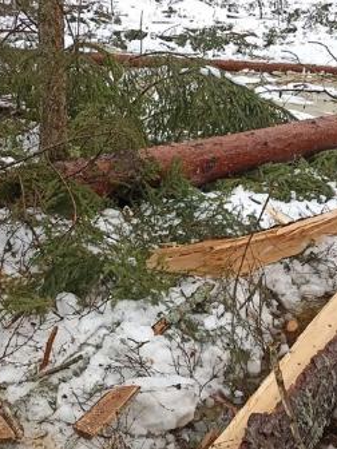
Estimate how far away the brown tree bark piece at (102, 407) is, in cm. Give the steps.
Endpoints: (80, 435), (131, 384)
Physical size ≈ 28.2 cm
Size in the image = sqrt((131 - 80)^2 + (435 - 384)^2) = 72 px
Focal length ≈ 610 px
Distance = focal length * physical size / size in the image = 610 * 28.2 / 72 = 238.9 cm
